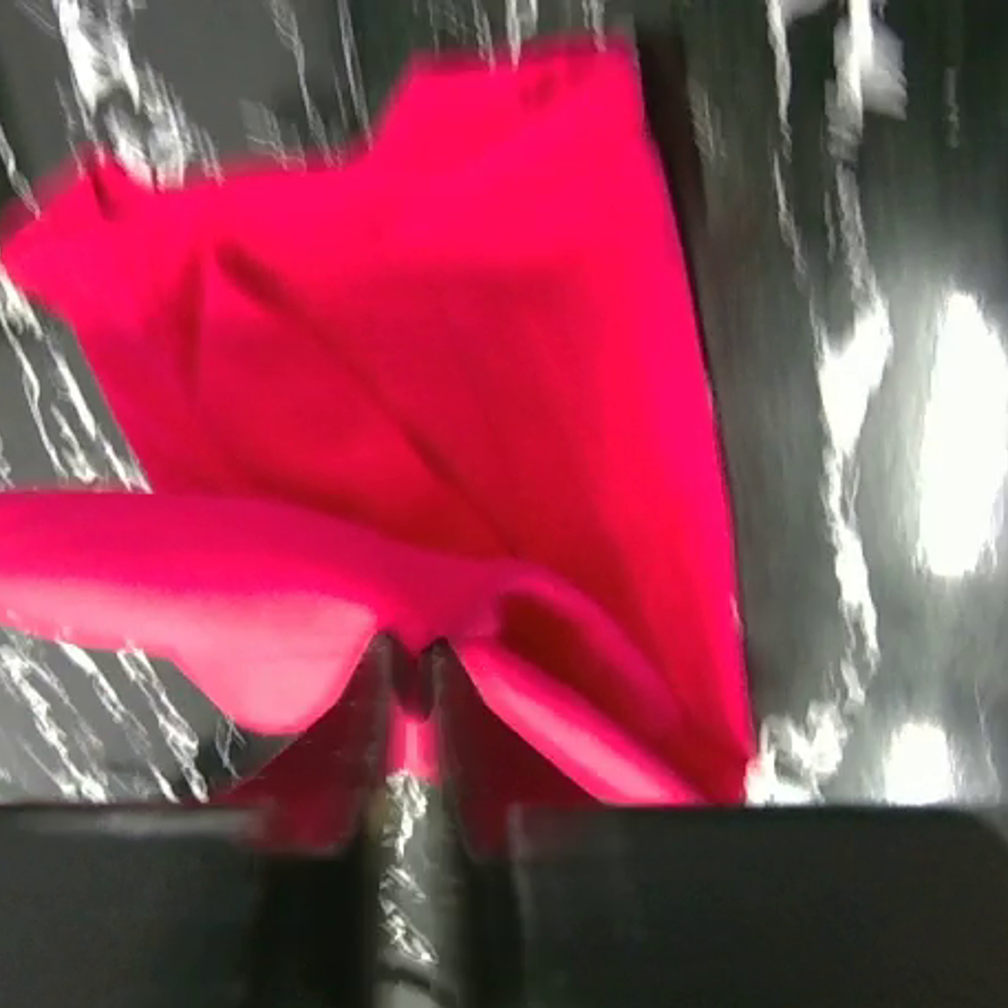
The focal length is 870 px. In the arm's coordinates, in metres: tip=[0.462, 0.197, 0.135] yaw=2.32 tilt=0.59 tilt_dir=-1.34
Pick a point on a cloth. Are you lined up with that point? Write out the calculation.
Cloth: at (400, 373)
Going straight down, the gripper lands at: (636, 395)
Gap right in the image ≈ -0.074 m
Gap up in the image ≈ -0.009 m (as if seen from straight overhead; perspective puts the point's pixel above the landing spot)
Image right, in the arm's axes = (cos(yaw), sin(yaw)) = (cos(2.32), sin(2.32)) = (-0.681, 0.732)
Image up, in the arm's axes = (-sin(yaw), cos(yaw)) = (-0.732, -0.681)
Move = gap right * image right + gap up * image up = -0.074 * (-0.681, 0.732) + (-0.009) * (-0.732, -0.681) = (0.057, -0.048) m
Target = tip + move = (0.462, 0.197) + (0.057, -0.048) = (0.519, 0.149) m
Distance to move = sqrt(0.057^2 + (-0.048)^2) = 0.075 m
Lined up (within 0.02 m)? 0.075 >= 0.02, so no
